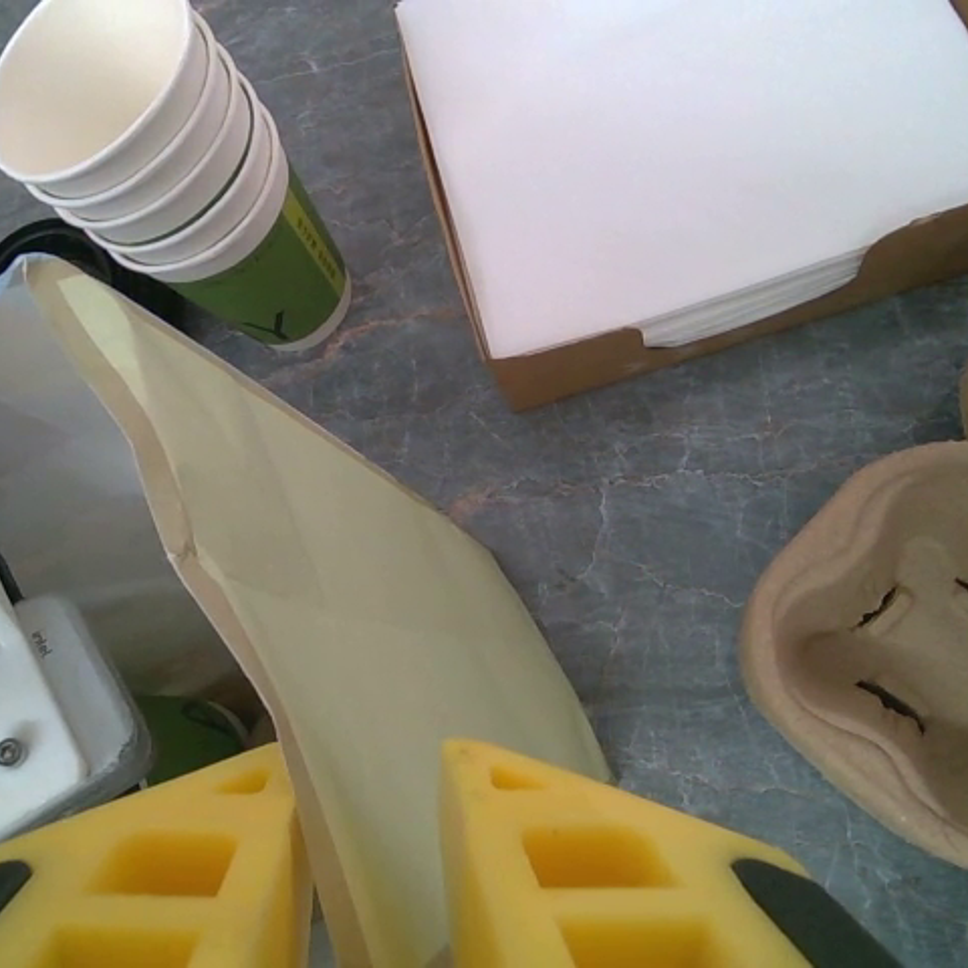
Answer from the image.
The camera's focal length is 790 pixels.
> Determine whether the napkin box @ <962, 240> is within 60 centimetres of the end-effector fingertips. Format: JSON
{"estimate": true}
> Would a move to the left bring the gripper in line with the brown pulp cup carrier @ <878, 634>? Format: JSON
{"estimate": false}
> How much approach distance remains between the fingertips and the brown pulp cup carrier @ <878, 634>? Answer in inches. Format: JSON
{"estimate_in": 5.5}
